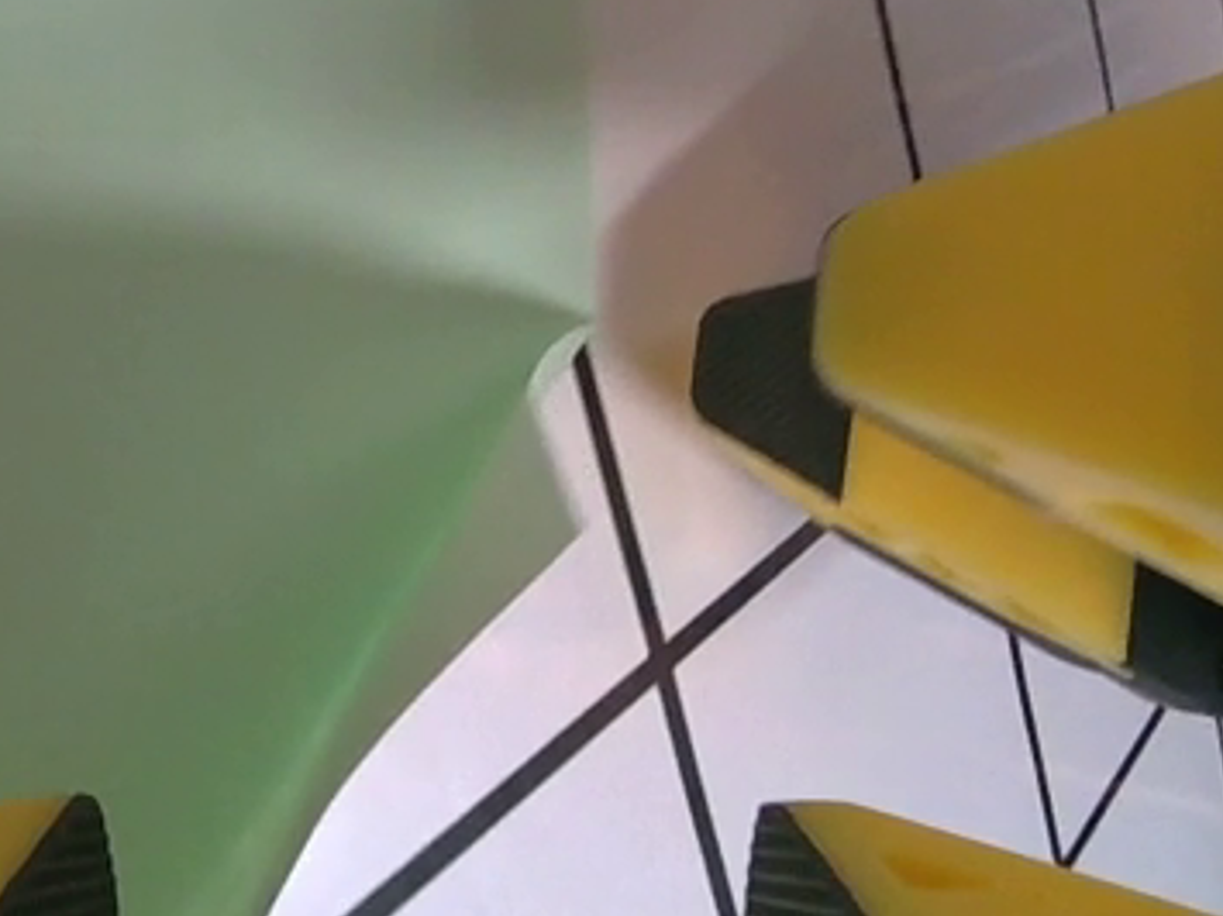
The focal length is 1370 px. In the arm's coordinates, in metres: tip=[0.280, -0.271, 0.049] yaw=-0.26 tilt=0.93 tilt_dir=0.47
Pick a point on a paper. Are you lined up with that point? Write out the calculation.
Paper: pixel (177, 187)
Going straight down, the gripper lands at: (106, 779)
Error right in the picture ≈ 0.005 m
Error up in the picture ≈ 0.055 m
Picture right, in the arm's axes = (cos(yaw), sin(yaw)) = (cos(-0.26), sin(-0.26)) = (0.966, -0.257)
Picture up, in the arm's axes = (-sin(yaw), cos(yaw)) = (0.257, 0.966)
Move = error right · picture right + error up · picture up = 0.005 · (0.966, -0.257) + 0.055 · (0.257, 0.966) = (0.019, 0.052) m
New position = tip + move = (0.280, -0.271) + (0.019, 0.052) = (0.299, -0.219) m
Length of the move = √(0.019² + 0.052²) = 0.055 m
Lined up (within 0.02 m)? 0.055 ≥ 0.02, so no
